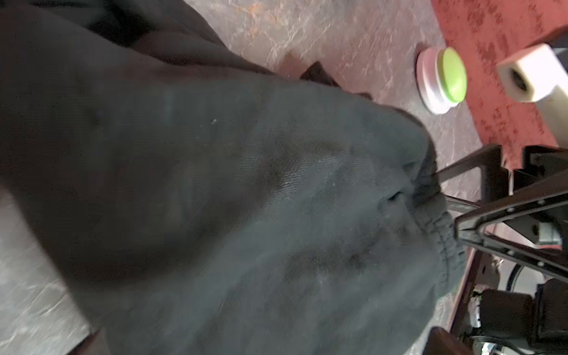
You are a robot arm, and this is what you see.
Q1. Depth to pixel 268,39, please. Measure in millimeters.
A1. 270

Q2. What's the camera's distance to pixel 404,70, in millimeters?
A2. 421

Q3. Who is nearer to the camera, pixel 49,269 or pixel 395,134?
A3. pixel 49,269

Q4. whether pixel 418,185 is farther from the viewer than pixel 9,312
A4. Yes.

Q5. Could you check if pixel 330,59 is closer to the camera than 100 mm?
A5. No.

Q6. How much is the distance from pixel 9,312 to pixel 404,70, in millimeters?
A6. 440

